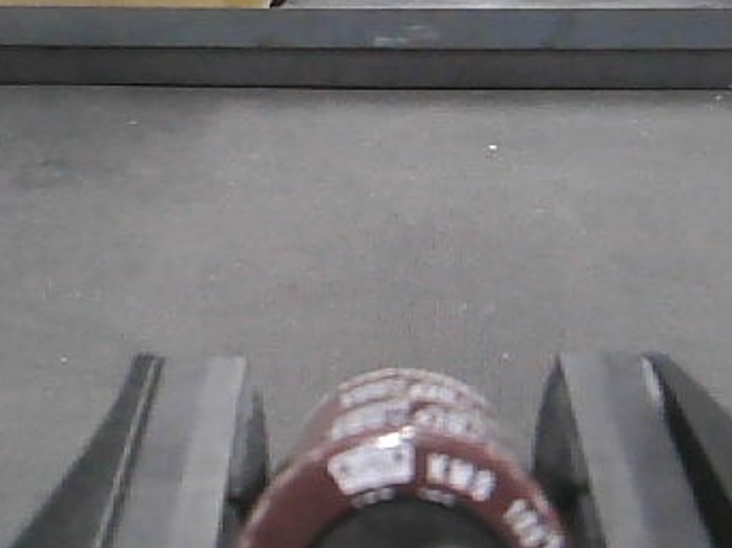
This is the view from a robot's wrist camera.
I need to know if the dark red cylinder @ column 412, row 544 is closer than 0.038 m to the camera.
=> no
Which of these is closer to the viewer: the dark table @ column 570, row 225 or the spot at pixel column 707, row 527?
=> spot at pixel column 707, row 527
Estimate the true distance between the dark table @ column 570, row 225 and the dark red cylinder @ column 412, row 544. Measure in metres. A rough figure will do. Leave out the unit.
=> 0.63
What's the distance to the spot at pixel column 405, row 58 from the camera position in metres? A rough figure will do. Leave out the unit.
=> 0.88
